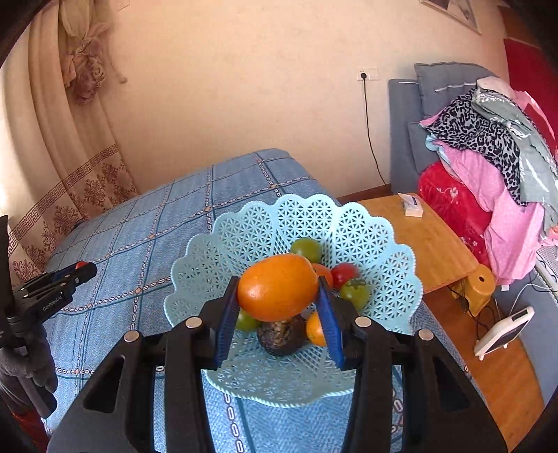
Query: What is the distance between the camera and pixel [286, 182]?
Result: The depth is 412 mm.
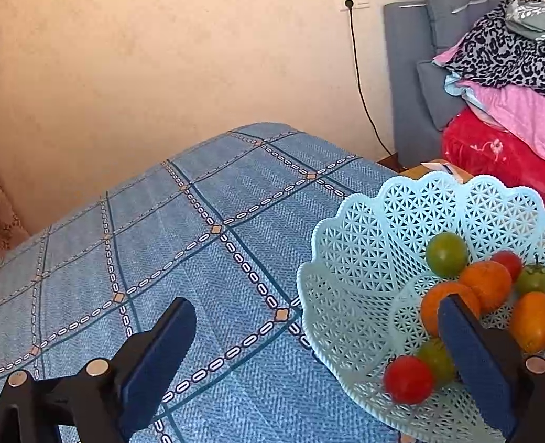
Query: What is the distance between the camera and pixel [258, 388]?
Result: The depth is 196 mm.
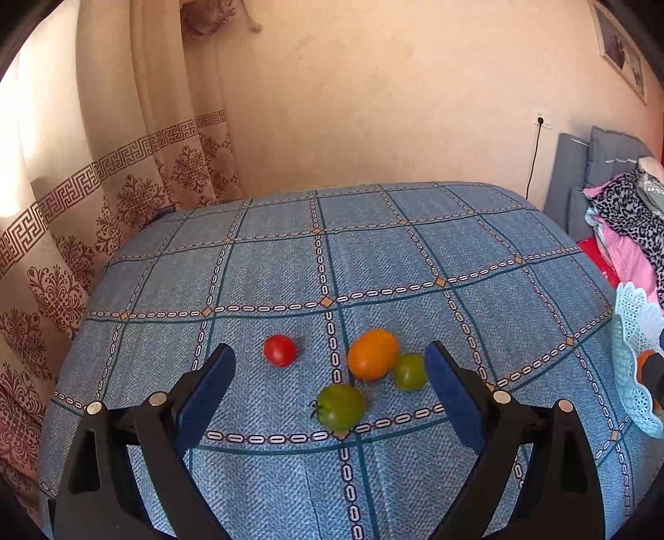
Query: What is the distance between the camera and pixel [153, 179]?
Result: The depth is 454 mm.
